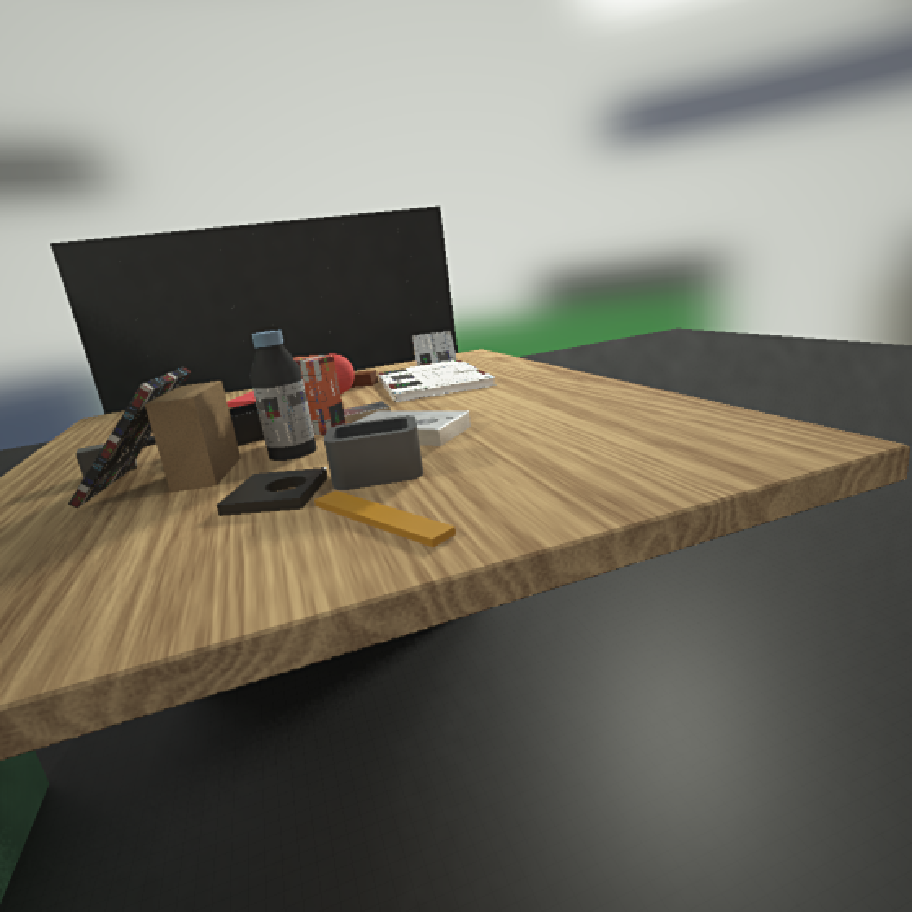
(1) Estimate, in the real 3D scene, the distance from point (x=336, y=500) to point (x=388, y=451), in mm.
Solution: ~65 mm.
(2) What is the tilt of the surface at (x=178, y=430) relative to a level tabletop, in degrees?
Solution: ~90 degrees.
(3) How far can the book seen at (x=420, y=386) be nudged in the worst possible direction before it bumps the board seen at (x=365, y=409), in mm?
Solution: ~30 mm.
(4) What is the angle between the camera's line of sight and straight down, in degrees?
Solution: ~72 degrees.
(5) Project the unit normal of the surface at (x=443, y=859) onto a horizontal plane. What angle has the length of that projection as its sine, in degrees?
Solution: ~0 degrees.
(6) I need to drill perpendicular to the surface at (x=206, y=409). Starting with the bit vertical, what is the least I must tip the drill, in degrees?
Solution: ~90 degrees.
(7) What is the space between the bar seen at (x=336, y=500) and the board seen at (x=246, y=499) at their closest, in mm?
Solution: ~10 mm.
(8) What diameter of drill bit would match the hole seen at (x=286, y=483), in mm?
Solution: ~37 mm.
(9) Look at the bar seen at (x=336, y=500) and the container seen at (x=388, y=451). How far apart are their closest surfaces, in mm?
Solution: ~16 mm.
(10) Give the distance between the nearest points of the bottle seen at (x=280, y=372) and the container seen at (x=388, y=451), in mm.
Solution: ~85 mm.
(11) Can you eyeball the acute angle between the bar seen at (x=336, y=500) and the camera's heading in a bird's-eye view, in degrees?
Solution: ~44 degrees.
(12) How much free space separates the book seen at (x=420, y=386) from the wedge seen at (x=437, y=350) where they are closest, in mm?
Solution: ~22 mm.
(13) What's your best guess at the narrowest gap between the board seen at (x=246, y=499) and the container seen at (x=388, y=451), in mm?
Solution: ~7 mm.
